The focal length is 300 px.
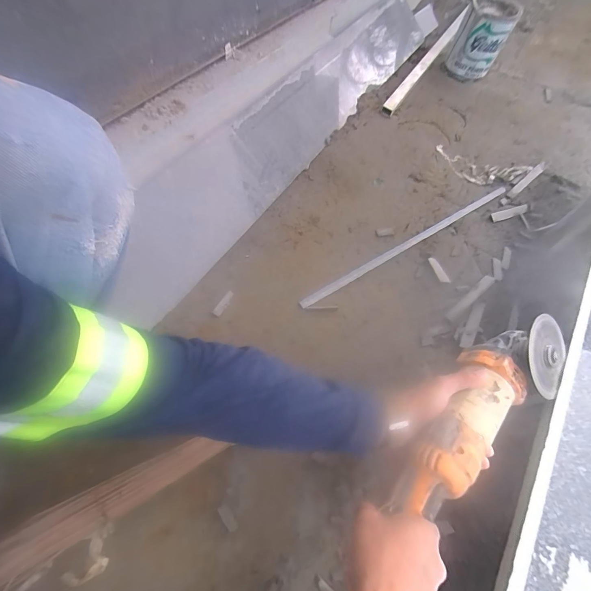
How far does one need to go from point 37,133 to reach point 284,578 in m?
0.580

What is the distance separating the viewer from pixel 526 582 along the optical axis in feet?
0.969

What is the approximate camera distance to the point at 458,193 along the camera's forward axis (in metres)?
0.902

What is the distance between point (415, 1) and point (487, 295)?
7.522 feet

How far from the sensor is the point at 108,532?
436 mm

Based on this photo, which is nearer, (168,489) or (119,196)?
(119,196)

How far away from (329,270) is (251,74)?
57.2 centimetres

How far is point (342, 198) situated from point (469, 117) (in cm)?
70.3

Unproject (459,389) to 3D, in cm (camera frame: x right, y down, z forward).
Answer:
(19.2, 11.0, 36.1)

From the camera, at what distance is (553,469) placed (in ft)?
1.135

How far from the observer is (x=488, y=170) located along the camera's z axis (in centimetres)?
96.3

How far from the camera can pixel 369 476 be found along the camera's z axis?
47.8 centimetres

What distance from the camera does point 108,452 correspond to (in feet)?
1.581

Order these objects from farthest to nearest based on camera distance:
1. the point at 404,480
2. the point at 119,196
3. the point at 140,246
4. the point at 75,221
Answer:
the point at 140,246 > the point at 404,480 > the point at 119,196 > the point at 75,221

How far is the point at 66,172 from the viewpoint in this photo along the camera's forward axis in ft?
0.581

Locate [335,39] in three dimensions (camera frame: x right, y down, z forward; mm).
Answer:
(149, -955, 1142)

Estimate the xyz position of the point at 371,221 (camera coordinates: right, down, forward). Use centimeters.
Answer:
(20.4, -19.9, 82.2)

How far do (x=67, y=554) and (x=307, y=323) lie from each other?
51.0cm

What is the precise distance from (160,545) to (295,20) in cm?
140.9

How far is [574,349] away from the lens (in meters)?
0.417

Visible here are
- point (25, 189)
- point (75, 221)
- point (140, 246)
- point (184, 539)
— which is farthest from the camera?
point (140, 246)

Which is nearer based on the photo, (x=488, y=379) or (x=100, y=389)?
(x=100, y=389)

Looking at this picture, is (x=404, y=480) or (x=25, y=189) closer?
(x=25, y=189)
